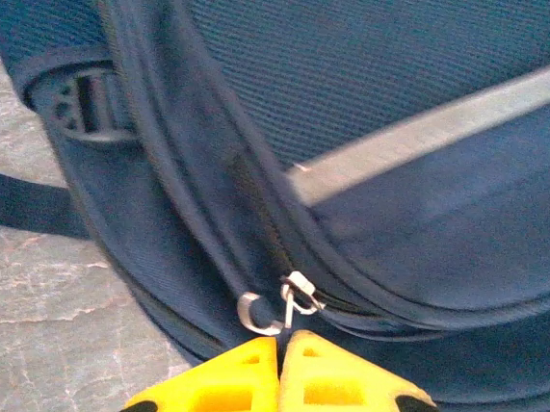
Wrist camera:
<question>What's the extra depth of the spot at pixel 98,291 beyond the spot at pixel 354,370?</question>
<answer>Roughly 4.4 in farther from the camera.</answer>
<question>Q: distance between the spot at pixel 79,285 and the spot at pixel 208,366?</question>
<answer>They're about 5.3 in apart.</answer>
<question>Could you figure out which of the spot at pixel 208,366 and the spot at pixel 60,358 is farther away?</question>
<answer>Looks like the spot at pixel 60,358.</answer>
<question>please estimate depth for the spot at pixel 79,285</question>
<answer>About 7.2 in.</answer>
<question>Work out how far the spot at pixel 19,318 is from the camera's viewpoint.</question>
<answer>Roughly 6.9 in.</answer>
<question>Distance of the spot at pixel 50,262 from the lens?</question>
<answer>Depth: 7.2 in.</answer>
